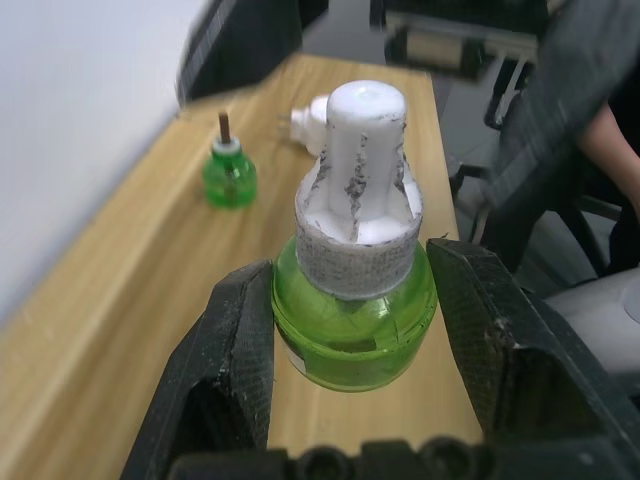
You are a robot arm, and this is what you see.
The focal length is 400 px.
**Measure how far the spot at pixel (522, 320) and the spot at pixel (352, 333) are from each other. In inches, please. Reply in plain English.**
A straight line from the spot at pixel (522, 320) to the spot at pixel (352, 333) would be 1.4 inches long.

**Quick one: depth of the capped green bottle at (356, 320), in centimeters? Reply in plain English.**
The capped green bottle at (356, 320) lies at roughly 8.6 centimeters from the camera.

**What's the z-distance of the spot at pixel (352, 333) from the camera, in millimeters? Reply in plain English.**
Measured from the camera, the spot at pixel (352, 333) is 86 millimeters away.

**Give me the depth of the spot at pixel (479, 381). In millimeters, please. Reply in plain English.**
The distance between the lens and the spot at pixel (479, 381) is 72 millimeters.

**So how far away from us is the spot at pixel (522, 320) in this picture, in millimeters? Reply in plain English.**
Along the camera's viewing axis, the spot at pixel (522, 320) is 65 millimeters out.

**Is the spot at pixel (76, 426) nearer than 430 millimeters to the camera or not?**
yes

